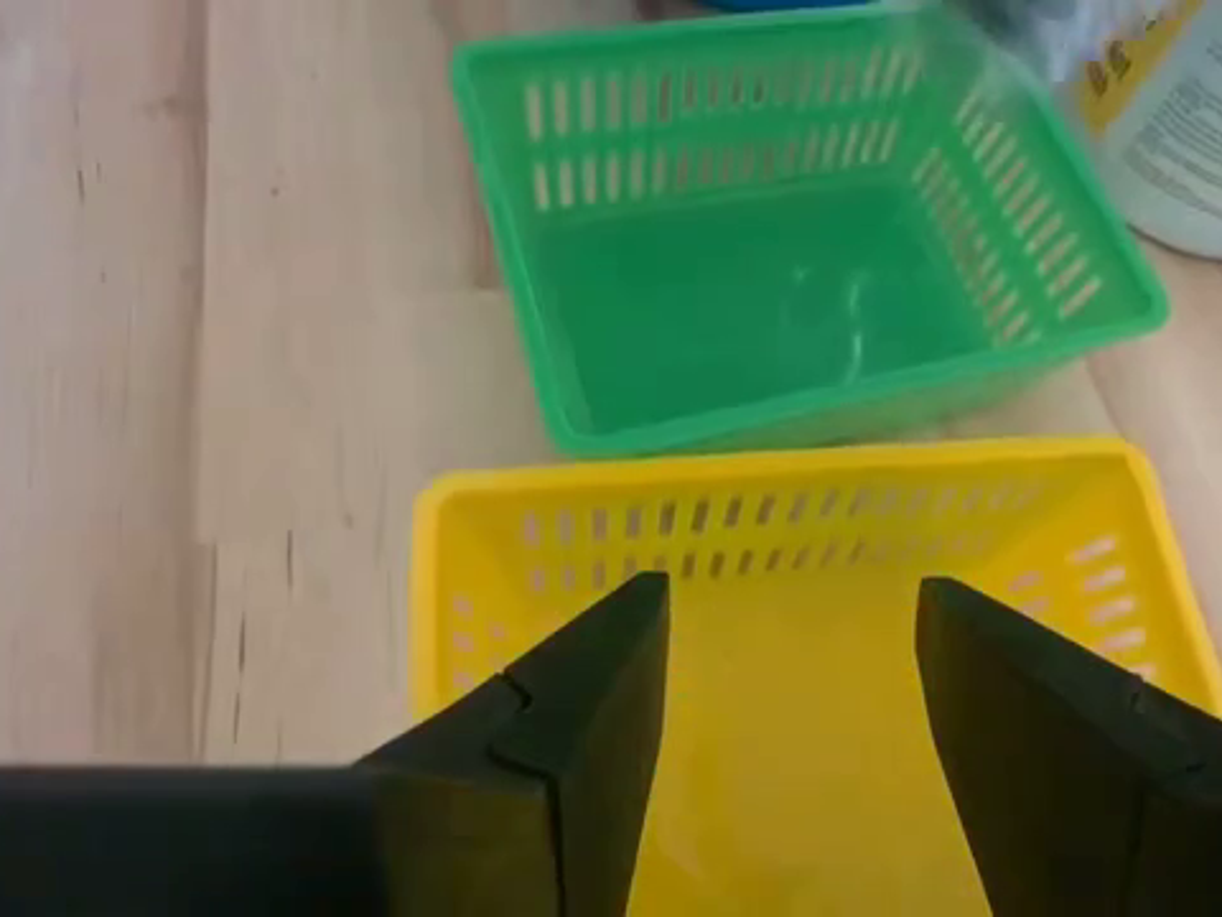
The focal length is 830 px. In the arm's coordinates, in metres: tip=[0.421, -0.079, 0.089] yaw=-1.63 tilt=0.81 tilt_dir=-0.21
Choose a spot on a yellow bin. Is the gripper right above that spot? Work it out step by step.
Yellow bin: at (790, 551)
Going straight down, the gripper lands at: (712, 713)
Gap right in the image ≈ 0.016 m
Gap up in the image ≈ 0.035 m
Image right, in the arm's axes = (cos(yaw), sin(yaw)) = (cos(-1.63), sin(-1.63)) = (-0.059, -0.998)
Image up, in the arm's axes = (-sin(yaw), cos(yaw)) = (0.998, -0.059)
Move = gap right × image right + gap up × image up = 0.016 × (-0.059, -0.998) + 0.035 × (0.998, -0.059) = (0.034, -0.018) m
New position = tip + move = (0.421, -0.079) + (0.034, -0.018) = (0.455, -0.097) m
Length of the move = √(0.034² + (-0.018)²) = 0.038 m
Lined up (within 0.02 m)? 0.038 ≥ 0.02, so no
